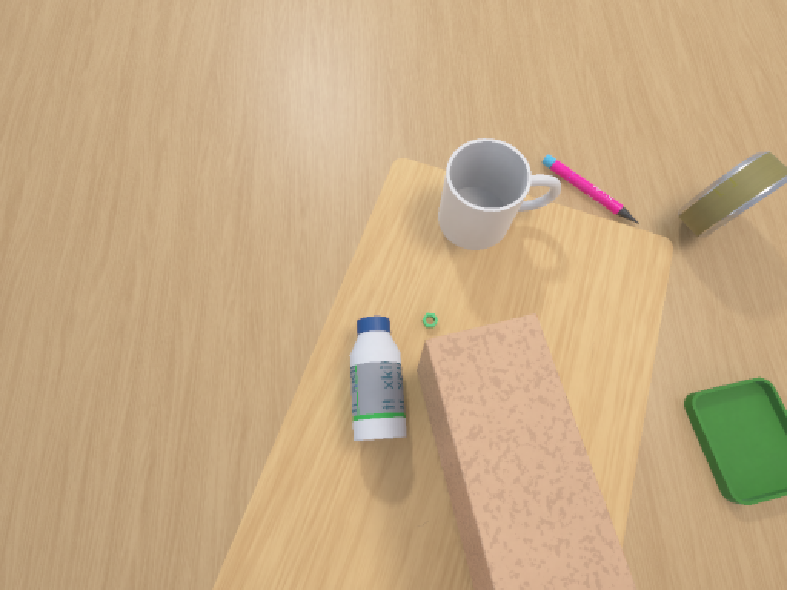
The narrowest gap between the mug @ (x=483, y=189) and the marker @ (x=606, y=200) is 0.052 m.
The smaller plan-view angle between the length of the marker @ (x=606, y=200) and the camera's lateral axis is 42°.
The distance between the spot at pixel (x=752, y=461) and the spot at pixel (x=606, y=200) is 0.264 m.
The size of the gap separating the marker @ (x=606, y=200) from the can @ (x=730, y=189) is 0.034 m.
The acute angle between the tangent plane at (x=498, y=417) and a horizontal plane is 0°.
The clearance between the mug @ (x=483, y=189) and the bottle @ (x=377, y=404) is 0.106 m.
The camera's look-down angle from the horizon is 71°.
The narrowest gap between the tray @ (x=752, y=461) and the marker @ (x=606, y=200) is 0.167 m.
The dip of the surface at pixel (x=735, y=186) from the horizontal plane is 38°.
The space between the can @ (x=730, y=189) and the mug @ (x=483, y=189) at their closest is 0.119 m.
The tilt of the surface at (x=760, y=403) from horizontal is 1°.
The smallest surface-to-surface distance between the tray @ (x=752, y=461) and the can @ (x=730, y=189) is 0.133 m.
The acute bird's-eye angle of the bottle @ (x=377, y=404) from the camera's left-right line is 86°.
